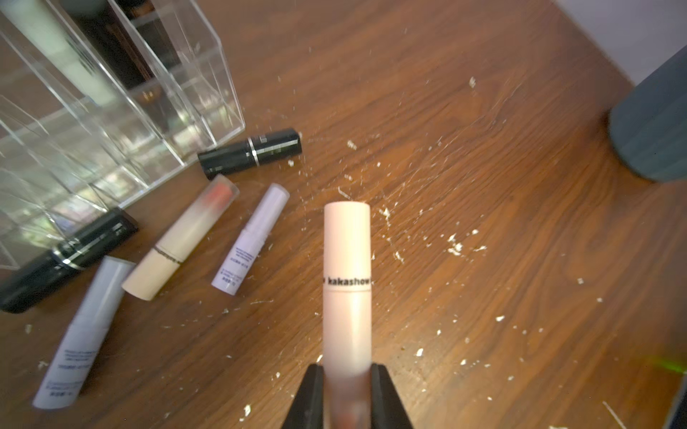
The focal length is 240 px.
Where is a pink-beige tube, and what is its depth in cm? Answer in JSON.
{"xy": [347, 288], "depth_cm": 8.3}
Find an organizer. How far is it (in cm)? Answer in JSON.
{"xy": [96, 140], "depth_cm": 13.8}
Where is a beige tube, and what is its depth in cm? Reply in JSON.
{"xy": [182, 237], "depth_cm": 16.2}
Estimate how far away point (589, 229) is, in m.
0.253
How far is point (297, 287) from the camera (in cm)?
18.3
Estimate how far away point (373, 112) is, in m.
0.239
